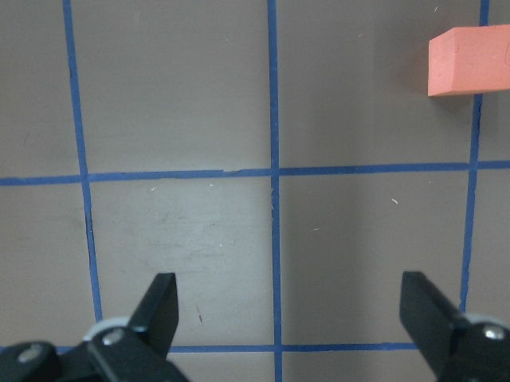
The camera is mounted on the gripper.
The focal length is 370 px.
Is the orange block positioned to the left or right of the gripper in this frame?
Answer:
Hmm, right.
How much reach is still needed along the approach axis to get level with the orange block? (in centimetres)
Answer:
Approx. 24.7 centimetres.
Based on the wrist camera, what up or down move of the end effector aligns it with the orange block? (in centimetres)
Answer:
The orange block is 12.5 centimetres up.
